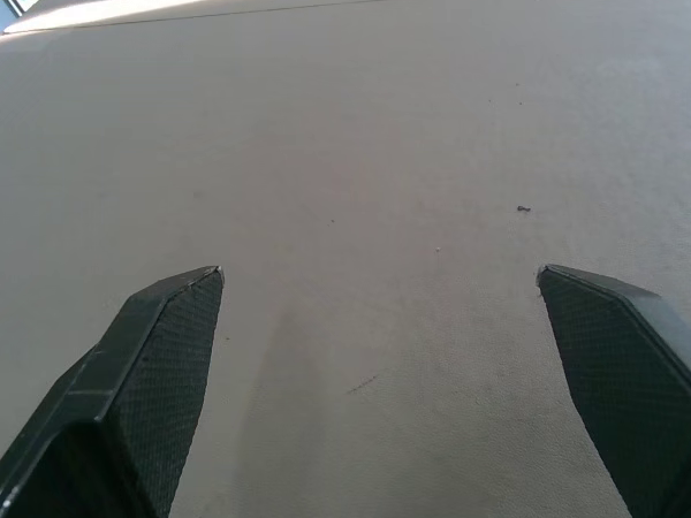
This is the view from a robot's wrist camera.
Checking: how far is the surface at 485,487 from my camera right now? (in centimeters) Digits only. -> 9.8
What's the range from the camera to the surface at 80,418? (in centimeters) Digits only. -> 5.4
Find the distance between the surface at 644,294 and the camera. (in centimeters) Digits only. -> 7.5
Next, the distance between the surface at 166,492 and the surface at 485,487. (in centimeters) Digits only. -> 6.6
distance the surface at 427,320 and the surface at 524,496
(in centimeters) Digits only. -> 5.0
